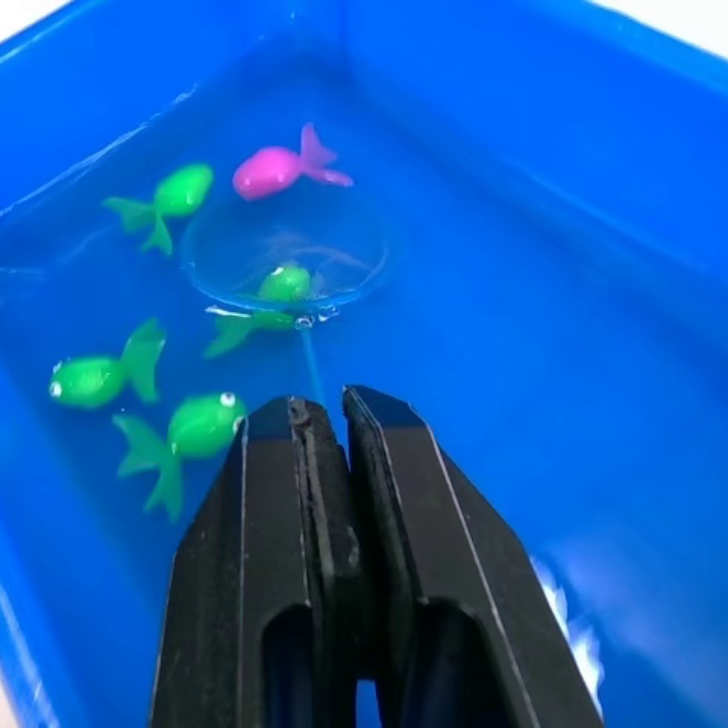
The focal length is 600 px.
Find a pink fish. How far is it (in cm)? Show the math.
Pixel: (273, 167)
Opposite edges: (239, 167), (333, 154)
Span in the image = sqrt((333 - 239)**2 + (167 - 154)**2) = 95 px
True span ~ 3.5 cm
Depth = focal length * true span / span in the image = 600 * 3.5 / 95 = 22.1 cm
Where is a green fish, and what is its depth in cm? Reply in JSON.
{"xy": [182, 193], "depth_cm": 21.3}
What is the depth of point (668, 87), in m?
0.14
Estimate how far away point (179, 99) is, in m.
0.24
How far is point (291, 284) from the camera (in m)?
0.19
